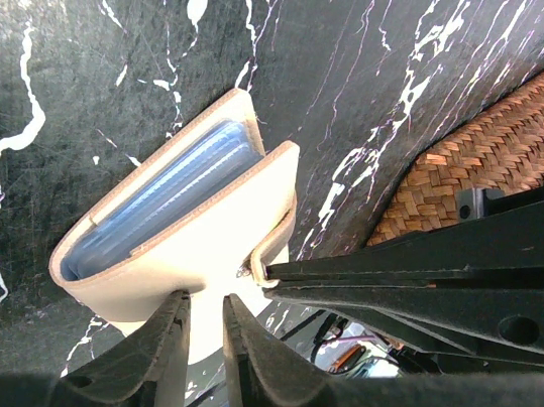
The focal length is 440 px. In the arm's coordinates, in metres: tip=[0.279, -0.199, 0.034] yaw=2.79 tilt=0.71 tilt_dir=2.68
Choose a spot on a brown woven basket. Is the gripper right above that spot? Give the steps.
Brown woven basket: at (528, 138)
Going straight down, the gripper lands at: (198, 292)
Error right in the image ~ 0.312 m
Error up in the image ~ -0.091 m, after correcting for the viewing angle (in raw pixels, the point is above the landing spot)
Image right, in the arm's axes = (cos(yaw), sin(yaw)) = (cos(2.79), sin(2.79)) = (-0.939, 0.344)
Image up, in the arm's axes = (-sin(yaw), cos(yaw)) = (-0.344, -0.939)
Move = error right * image right + error up * image up = 0.312 * (-0.939, 0.344) + (-0.091) * (-0.344, -0.939) = (-0.262, 0.193) m
Target = tip + move = (0.279, -0.199) + (-0.262, 0.193) = (0.017, -0.006) m
Distance to move = sqrt((-0.262)**2 + 0.193**2) = 0.325 m
Lined up (within 0.02 m)? 0.325 >= 0.02, so no
